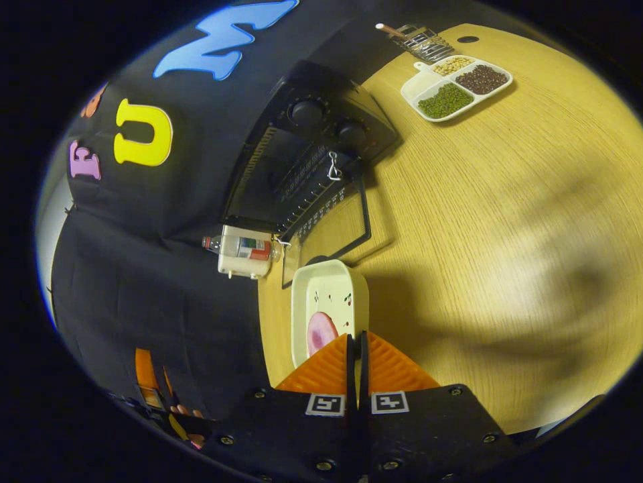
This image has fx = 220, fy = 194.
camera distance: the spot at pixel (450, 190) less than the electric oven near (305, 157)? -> yes
